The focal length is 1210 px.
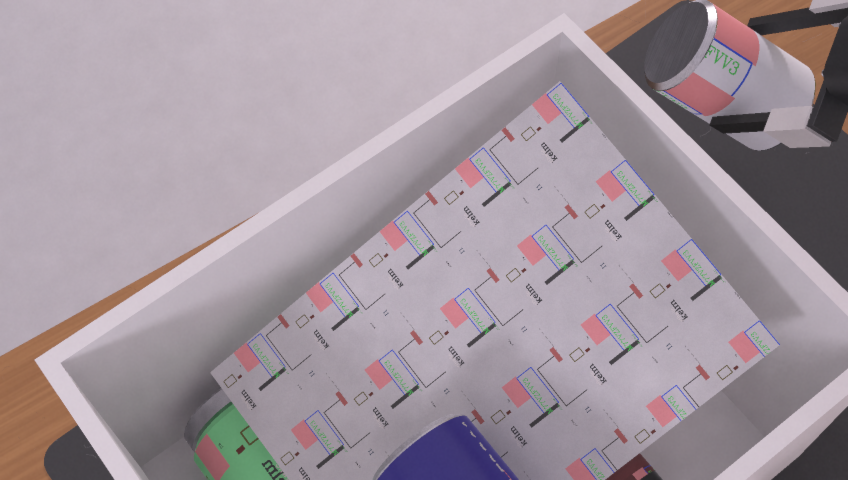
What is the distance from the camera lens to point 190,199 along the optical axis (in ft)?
6.345

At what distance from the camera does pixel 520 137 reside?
2.515 ft

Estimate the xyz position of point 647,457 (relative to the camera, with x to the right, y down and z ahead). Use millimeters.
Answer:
(164, 160, 894)

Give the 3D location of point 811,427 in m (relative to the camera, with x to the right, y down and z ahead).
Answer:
(0.224, 0.108, 0.701)

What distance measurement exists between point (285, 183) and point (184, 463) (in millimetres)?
1085

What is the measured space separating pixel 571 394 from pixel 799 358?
0.156 metres

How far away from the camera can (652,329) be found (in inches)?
29.34

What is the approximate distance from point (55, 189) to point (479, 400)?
4.412 ft

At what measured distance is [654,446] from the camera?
0.897 metres

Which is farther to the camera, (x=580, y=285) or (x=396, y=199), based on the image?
(x=396, y=199)

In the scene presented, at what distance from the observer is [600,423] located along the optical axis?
2.459 feet

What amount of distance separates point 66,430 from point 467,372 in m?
0.332

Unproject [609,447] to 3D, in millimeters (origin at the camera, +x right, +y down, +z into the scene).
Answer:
(114, 128, 748)

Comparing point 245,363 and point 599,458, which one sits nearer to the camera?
point 599,458

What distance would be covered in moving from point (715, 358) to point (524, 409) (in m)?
0.121

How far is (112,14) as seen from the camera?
6.873 feet

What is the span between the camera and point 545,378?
757 mm

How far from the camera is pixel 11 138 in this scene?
1.985 meters

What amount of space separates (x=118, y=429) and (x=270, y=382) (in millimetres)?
113

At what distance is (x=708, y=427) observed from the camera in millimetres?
904
